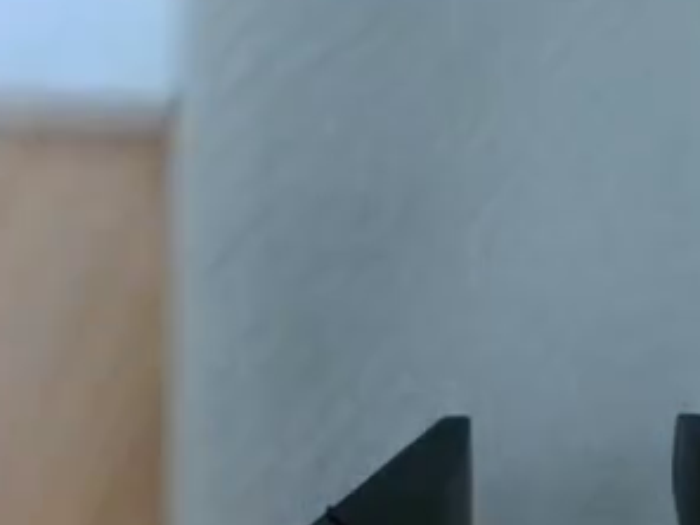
Of the point at (x=606, y=358) and the point at (x=98, y=353), the more remote from the camera is the point at (x=606, y=358).
From the lens, the point at (x=578, y=386) is about 6.0 in away.
The z-distance from the camera to the point at (x=157, y=102) is 5.5 in.
The direct distance between the point at (x=121, y=289) and the point at (x=578, y=386) works out to 3.4 in.
The Euclidean distance from the point at (x=606, y=358) to the point at (x=514, y=36) measures 2.7 in.
The distance between the lens and the point at (x=206, y=88) is 5.5 in.
